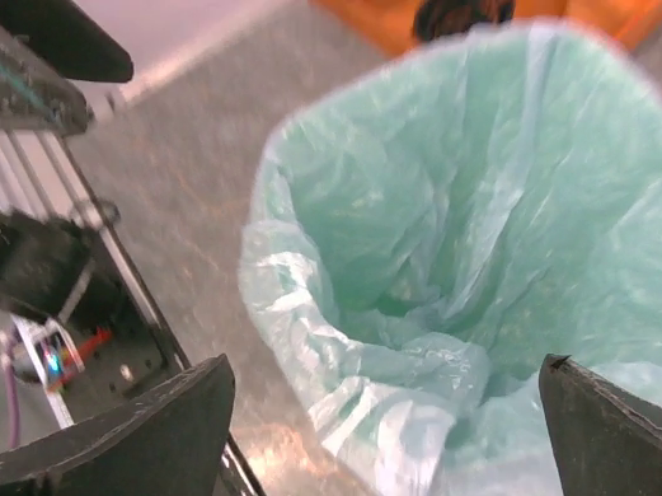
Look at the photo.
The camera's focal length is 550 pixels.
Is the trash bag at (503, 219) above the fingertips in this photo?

Yes.

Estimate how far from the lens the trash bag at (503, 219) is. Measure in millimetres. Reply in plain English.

The depth of the trash bag at (503, 219) is 369 millimeters.

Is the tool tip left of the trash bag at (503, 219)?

Yes.

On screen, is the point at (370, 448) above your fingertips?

No.

